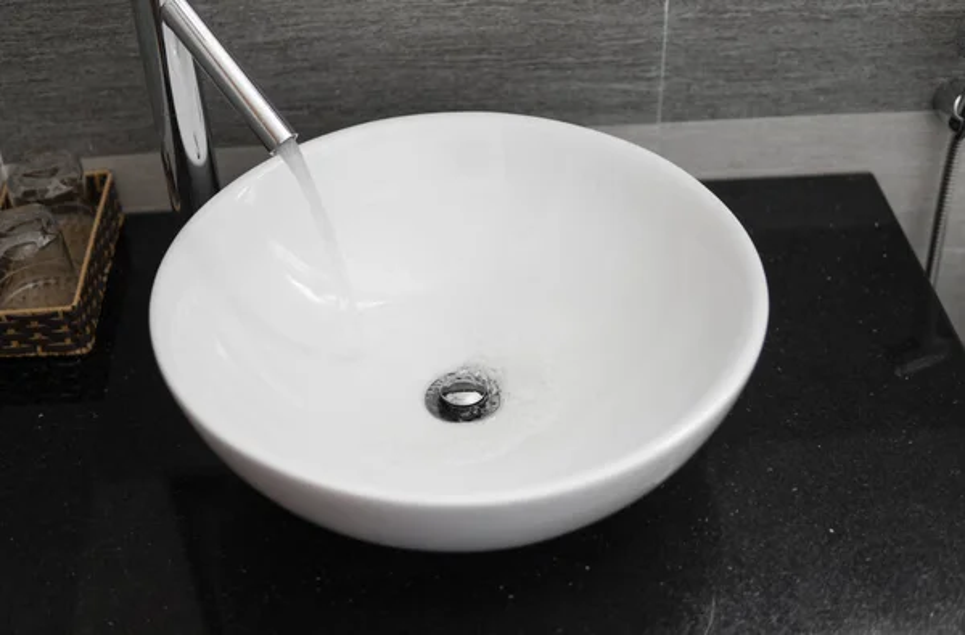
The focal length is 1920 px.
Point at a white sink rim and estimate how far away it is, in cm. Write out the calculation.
Pixel: (526, 494)
Edge pixels: (164, 373), (758, 354)
Apparent size = √((758 - 164)² + (373 - 354)²) = 594 px
Actual size ≈ 36.2 cm
Distance from the camera = focal length · actual size / apparent size = 1920 · 36.2 / 594 = 117.0 cm
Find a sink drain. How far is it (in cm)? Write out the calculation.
Pixel: (464, 396)
Edge pixels: (427, 401), (499, 391)
Apparent size = √((499 - 427)² + (401 - 391)²) = 73 px
Actual size ≈ 5.1 cm
Distance from the camera = focal length · actual size / apparent size = 1920 · 5.1 / 73 = 134.1 cm
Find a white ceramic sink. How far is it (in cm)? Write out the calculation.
Pixel: (446, 296)
Edge pixels: (156, 349), (764, 311)
Apparent size = √((764 - 156)² + (349 - 311)²) = 609 px
Actual size ≈ 42.9 cm
Distance from the camera = focal length · actual size / apparent size = 1920 · 42.9 / 609 = 135.3 cm
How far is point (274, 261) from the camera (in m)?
1.39
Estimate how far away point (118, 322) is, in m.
1.45
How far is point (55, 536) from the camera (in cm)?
128.8
